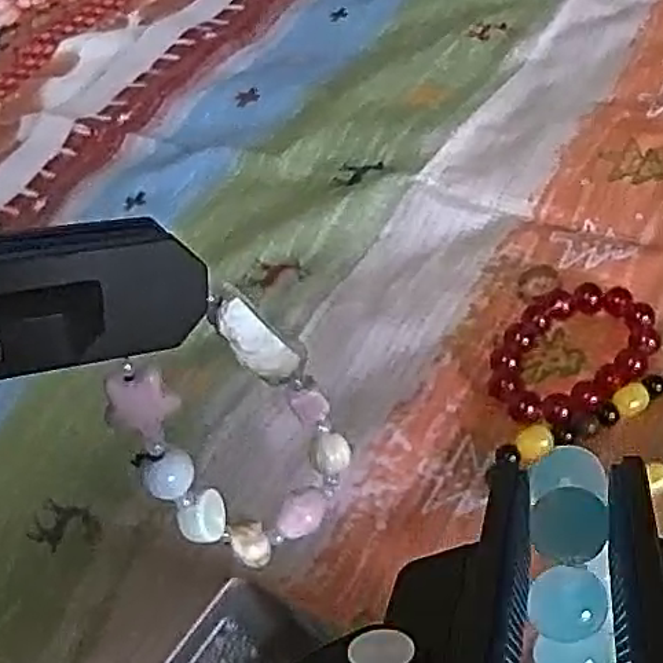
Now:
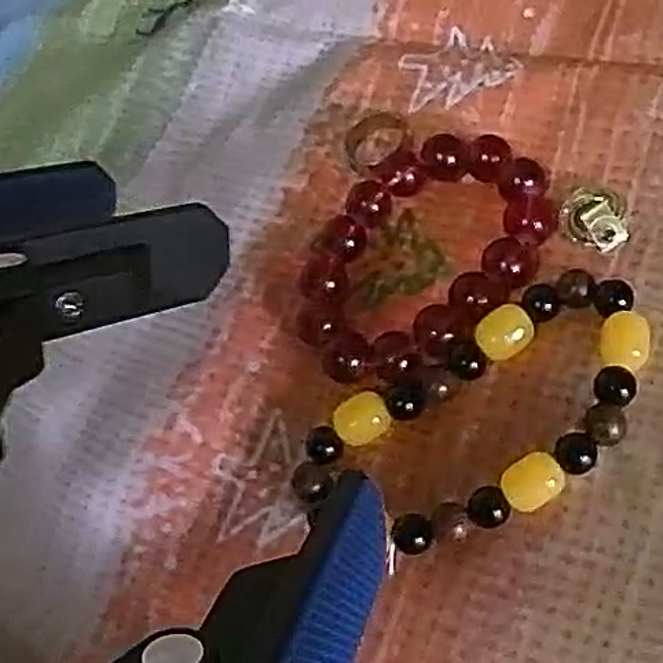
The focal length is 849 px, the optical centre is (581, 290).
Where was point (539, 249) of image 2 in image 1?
[652, 356]
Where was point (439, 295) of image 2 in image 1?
[587, 376]
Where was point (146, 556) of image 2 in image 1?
[360, 520]
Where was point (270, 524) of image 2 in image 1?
[464, 503]
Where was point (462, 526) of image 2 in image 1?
hidden
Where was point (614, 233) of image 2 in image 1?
out of view
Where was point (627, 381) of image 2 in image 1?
out of view
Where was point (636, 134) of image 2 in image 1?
out of view
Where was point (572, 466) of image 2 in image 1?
out of view
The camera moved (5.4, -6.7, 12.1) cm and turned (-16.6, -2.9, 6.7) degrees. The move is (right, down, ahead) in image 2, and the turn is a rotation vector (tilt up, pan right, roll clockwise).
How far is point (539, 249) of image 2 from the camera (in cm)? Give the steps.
Match in image 1: (652, 356)
Lens distortion: small
Corrected for the turn = (652, 356) rotated by (16.6, 2.9, -6.7) degrees = (690, 96)
Shift in y = 96 - 249 = -153 px
Pixels from centre = 96 - 290 = -194 px
Depth = (focal length * move down - pixels from centre * move ahead) / shift = (849 * (-6.7) - (-194) * 12.1) / (-153) = (-5688.3 - (-2347.4)) / (-153) = -3340.9 / (-153) = 21.8 cm
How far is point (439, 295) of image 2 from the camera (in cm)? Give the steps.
Match in image 1: (587, 376)
Lens distortion: small
Corrected for the turn = (587, 376) rotated by (16.6, 2.9, -6.7) degrees = (626, 124)
Shift in x = 626 - 439 = 187 px
Pixels from centre = 626 - 581 = 45 px
Depth = (focal length * move right - pixels from centre * move ahead) / shift = (849 * 5.4 - 45 * 12.1) / 187 = (4584.6 - 544.5) / 187 = 4040.1 / 187 = 21.6 cm
